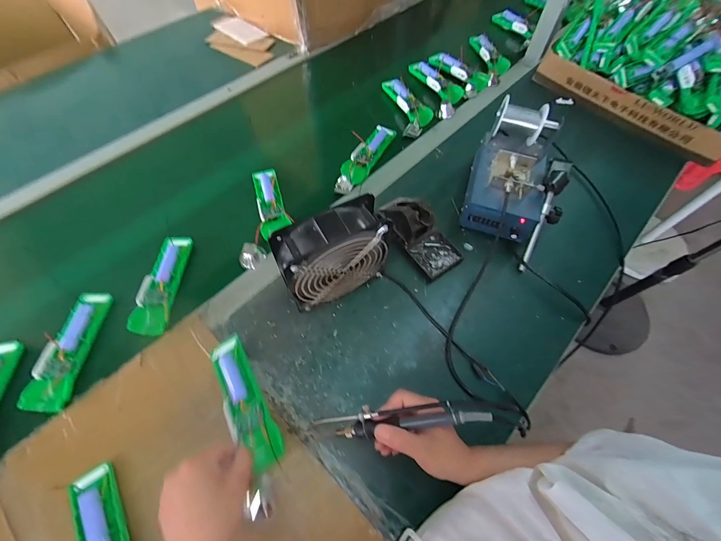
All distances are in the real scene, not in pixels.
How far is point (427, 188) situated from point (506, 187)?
0.15 m

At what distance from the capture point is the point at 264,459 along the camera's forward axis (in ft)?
1.13

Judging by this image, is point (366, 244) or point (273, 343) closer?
point (366, 244)

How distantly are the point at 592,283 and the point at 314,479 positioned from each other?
518 mm

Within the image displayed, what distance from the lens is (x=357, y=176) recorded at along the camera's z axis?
1.960ft

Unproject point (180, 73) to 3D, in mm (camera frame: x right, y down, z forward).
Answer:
(-461, -502, 822)

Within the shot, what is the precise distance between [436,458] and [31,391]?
492mm

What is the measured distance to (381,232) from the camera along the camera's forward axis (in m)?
0.40

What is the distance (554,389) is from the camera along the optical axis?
93.3 centimetres

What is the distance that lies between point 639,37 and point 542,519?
1.990 feet

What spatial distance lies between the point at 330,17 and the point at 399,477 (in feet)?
2.96

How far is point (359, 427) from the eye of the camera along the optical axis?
34.9 centimetres

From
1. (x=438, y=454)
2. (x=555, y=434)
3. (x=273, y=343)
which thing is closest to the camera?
(x=438, y=454)

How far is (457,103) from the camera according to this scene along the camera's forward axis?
0.68m

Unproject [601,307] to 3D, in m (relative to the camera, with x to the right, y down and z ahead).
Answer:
(0.659, 0.100, 0.880)

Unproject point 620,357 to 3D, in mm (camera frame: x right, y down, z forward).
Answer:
(730, 245, 904)

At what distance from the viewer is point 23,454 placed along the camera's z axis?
371 mm

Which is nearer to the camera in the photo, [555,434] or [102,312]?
[102,312]

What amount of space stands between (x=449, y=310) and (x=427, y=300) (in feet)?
0.11

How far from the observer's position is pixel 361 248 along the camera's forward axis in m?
0.41

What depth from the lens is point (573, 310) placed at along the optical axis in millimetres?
455

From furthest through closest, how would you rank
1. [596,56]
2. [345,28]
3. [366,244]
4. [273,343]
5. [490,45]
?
[345,28]
[490,45]
[596,56]
[273,343]
[366,244]

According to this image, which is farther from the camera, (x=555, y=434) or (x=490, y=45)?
(x=555, y=434)
